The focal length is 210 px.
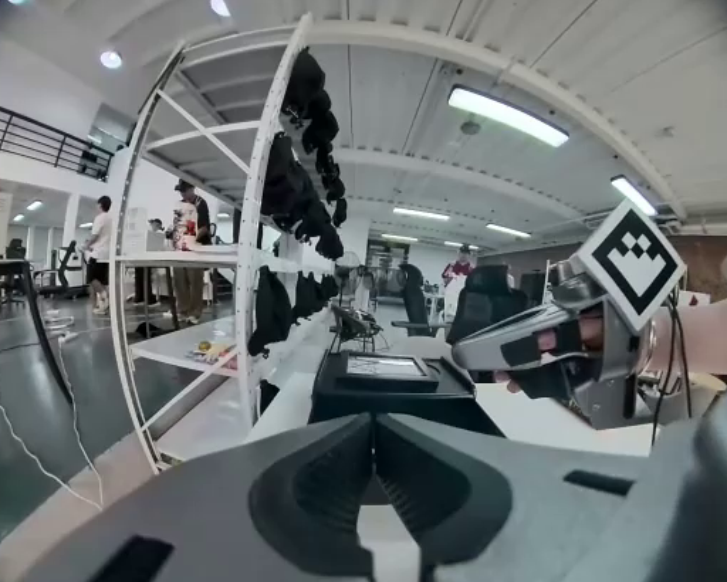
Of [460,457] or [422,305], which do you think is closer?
[460,457]

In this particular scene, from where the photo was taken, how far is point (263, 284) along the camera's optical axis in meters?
0.567

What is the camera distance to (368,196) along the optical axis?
14.962 ft

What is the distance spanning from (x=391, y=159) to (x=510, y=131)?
164.7cm

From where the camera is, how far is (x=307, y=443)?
0.214ft

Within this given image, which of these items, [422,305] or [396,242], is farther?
[396,242]

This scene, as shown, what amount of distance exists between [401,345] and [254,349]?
0.493 meters

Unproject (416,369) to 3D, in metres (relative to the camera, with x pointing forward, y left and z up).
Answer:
(0.336, -0.089, -0.132)

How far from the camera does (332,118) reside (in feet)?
2.892

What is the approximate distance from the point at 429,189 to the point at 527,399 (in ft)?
13.484

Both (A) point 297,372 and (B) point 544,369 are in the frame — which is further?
(A) point 297,372

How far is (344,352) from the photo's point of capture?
388 millimetres

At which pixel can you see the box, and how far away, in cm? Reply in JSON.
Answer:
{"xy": [389, 392], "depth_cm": 27.8}

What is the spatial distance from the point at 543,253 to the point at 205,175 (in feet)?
19.886

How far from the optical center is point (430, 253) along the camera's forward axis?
499.6cm

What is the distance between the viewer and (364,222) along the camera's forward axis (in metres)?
4.997

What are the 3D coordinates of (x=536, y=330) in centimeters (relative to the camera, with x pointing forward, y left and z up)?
(12.7, -12.5, -2.6)

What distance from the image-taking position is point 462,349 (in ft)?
0.545
